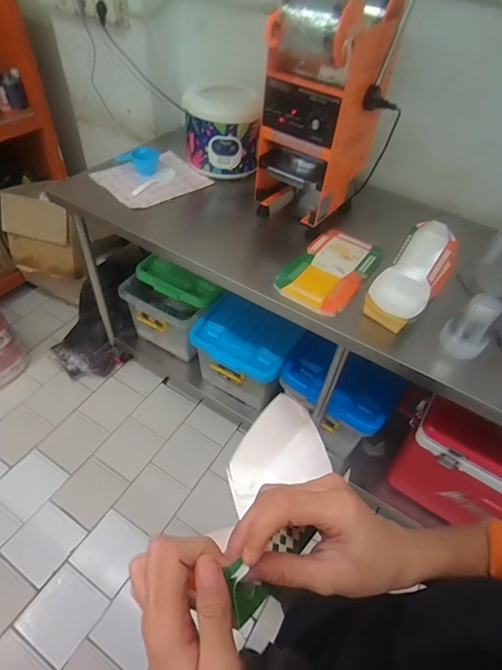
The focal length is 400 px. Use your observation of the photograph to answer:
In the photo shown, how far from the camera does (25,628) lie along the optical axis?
1.20 m

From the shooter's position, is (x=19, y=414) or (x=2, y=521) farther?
(x=19, y=414)

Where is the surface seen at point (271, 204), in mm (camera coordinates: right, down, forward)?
(62, -395, 1209)

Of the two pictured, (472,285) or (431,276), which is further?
(472,285)

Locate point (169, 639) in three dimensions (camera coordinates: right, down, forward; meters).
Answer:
(-0.043, 0.162, 0.213)

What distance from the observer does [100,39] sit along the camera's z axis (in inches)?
55.30

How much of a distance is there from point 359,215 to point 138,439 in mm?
1168

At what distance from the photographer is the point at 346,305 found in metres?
0.92

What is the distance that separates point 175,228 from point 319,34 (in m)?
0.63

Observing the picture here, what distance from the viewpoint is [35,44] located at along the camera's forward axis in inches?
65.96

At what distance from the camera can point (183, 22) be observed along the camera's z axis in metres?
1.50

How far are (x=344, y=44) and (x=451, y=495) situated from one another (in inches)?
47.62

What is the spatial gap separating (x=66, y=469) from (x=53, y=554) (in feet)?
0.94

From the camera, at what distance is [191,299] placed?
149.2cm

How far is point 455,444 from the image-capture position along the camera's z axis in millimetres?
1059

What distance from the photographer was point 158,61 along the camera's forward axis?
141.5 centimetres

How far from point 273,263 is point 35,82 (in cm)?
142.1

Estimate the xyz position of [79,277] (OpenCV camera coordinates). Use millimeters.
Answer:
(-753, -253, 1747)

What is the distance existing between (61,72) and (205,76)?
0.66 metres

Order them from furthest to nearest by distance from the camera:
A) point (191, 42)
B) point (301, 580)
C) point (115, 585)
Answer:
point (191, 42), point (115, 585), point (301, 580)

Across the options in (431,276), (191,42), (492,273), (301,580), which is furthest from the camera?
(191,42)

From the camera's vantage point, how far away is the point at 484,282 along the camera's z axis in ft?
3.34

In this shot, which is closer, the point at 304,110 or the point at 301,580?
the point at 301,580
